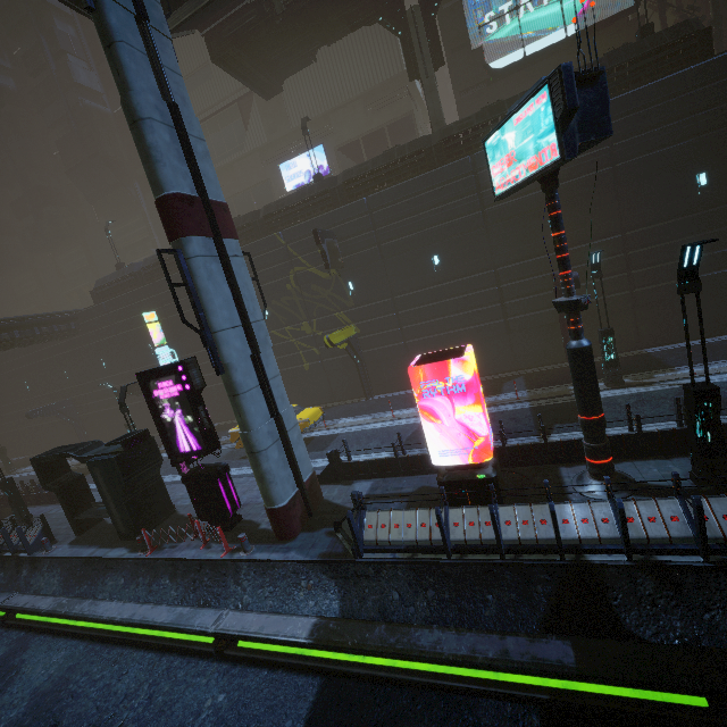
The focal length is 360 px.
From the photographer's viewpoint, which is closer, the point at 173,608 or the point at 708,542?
the point at 708,542

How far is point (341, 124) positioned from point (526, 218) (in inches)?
965

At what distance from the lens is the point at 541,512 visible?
830 cm

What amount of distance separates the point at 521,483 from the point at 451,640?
4.98 meters

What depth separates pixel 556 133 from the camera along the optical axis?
6918 mm

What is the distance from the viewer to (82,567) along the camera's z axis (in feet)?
44.7

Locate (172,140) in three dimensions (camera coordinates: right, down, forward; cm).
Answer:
(-499, -582, 948)

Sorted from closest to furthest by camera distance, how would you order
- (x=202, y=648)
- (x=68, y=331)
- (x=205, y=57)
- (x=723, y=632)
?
(x=723, y=632), (x=202, y=648), (x=68, y=331), (x=205, y=57)

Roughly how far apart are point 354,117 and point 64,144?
1375 inches

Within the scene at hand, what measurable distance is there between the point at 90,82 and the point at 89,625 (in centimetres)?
5389

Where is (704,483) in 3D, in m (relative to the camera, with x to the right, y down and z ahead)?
(7.83, 2.75, 8.34)

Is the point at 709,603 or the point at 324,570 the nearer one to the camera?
the point at 709,603

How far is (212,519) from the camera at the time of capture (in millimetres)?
12641

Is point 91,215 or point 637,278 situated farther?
point 91,215

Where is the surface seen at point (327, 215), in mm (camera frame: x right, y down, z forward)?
(-2179, -9029, 22141)

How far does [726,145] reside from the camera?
15.7 meters

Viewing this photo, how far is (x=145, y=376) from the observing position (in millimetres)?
12055

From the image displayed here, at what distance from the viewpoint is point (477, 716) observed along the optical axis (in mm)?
6359

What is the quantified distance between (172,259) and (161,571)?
22783mm

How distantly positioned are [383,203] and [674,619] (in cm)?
2040

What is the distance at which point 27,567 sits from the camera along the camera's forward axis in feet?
49.1

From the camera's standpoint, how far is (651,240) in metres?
17.4

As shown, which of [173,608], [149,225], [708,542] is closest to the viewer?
[708,542]
